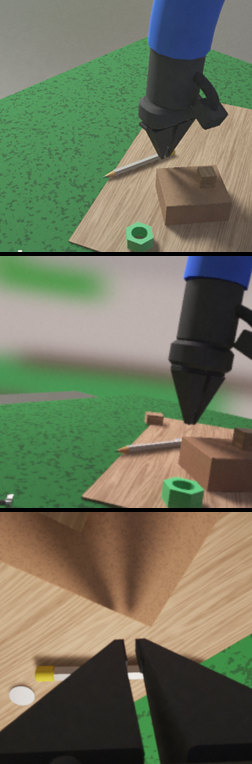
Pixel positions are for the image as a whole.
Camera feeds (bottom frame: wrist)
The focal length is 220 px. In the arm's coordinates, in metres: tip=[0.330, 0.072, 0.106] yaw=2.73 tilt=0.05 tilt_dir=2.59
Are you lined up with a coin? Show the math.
Coin: pixel (22, 695)
Where the gripper would land: (118, 607)
Offset right in the image ≈ -0.074 m
Offset up in the image ≈ -0.066 m
Image right, in the arm's axes = (cos(yaw), sin(yaw)) = (cos(2.73), sin(2.73)) = (-0.916, 0.400)
Image up, in the arm's axes = (-sin(yaw), cos(yaw)) = (-0.400, -0.916)
Move = offset right × image right + offset up × image up = -0.074 × (-0.916, 0.400) + (-0.066) × (-0.400, -0.916) = (0.094, 0.031) m
Target = tip + move = (0.330, 0.072) + (0.094, 0.031) = (0.424, 0.103) m
Length of the move = √(0.094² + 0.031²) = 0.099 m
Lined up (within 0.02 m)? 0.099 ≥ 0.02, so no
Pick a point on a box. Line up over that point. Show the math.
Box: pixel (116, 536)
Where the gripper would land: (118, 607)
Offset right in the image ≈ -0.004 m
Offset up in the image ≈ 0.046 m
Image right, in the arm's axes = (cos(yaw), sin(yaw)) = (cos(2.73), sin(2.73)) = (-0.916, 0.400)
Image up, in the arm's axes = (-sin(yaw), cos(yaw)) = (-0.400, -0.916)
Move = offset right × image right + offset up × image up = -0.004 × (-0.916, 0.400) + 0.046 × (-0.400, -0.916) = (-0.015, -0.044) m
Target = tip + move = (0.330, 0.072) + (-0.015, -0.044) = (0.315, 0.028) m
Length of the move = √((-0.015)² + (-0.044)²) = 0.046 m
Already lined up (within 0.02 m)? 0.046 ≥ 0.02, so no
